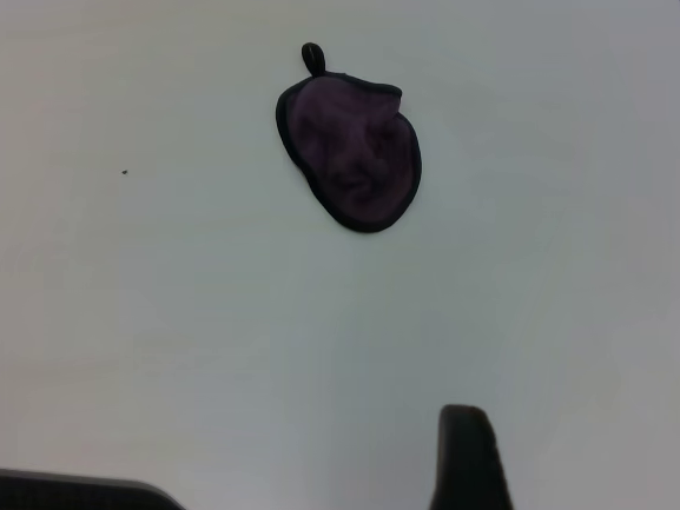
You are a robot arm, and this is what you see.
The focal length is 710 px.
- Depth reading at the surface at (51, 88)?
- 24.5 inches
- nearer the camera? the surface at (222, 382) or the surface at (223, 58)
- the surface at (222, 382)
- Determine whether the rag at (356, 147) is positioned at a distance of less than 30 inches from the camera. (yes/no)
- yes
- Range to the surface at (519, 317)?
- 21.4 inches
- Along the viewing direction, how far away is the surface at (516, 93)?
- 26.4 inches
